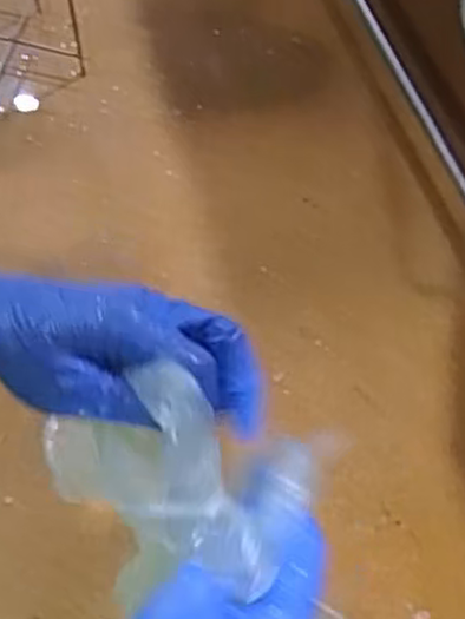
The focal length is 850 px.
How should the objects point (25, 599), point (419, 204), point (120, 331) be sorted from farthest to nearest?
point (419, 204), point (25, 599), point (120, 331)

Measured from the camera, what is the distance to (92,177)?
1832 millimetres

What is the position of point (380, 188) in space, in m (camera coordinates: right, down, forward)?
(0.311, -0.257, 1.776)

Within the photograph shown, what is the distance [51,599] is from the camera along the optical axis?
136.9 cm

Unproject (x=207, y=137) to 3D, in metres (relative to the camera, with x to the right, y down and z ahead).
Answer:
(-0.055, -0.377, 1.824)

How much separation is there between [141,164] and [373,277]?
0.56m

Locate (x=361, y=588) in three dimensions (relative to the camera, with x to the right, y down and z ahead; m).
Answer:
(0.201, 0.432, 1.391)

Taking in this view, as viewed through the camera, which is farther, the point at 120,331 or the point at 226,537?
the point at 120,331

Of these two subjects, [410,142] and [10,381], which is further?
[410,142]

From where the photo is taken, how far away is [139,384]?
0.36 metres

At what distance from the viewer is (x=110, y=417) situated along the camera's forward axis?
38.3 centimetres

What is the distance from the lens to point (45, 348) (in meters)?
0.39

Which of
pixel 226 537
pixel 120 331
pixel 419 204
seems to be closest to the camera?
pixel 226 537

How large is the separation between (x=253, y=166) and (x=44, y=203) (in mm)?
464

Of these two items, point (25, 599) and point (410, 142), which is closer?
point (25, 599)

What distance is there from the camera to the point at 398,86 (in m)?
1.83

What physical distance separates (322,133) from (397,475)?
0.77 m

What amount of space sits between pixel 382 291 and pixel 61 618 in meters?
0.80

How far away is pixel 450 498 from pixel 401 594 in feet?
0.57

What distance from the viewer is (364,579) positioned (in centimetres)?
139.6

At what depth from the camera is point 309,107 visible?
192.4 centimetres

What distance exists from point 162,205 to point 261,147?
25.7 cm

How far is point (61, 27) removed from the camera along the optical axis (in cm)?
204.3
